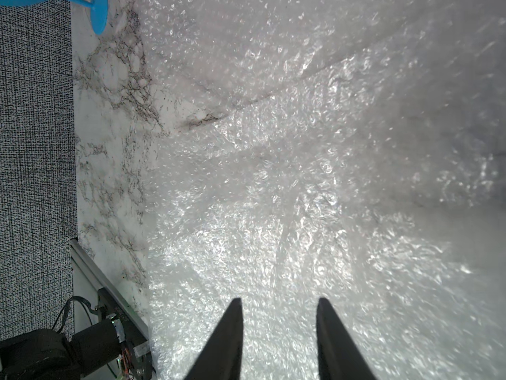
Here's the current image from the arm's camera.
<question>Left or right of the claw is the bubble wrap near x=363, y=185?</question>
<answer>right</answer>
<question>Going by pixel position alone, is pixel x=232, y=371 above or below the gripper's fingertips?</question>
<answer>below</answer>
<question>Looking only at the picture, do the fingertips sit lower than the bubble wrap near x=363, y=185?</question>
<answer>yes</answer>
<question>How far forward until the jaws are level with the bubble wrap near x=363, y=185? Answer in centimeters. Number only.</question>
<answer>8.3</answer>
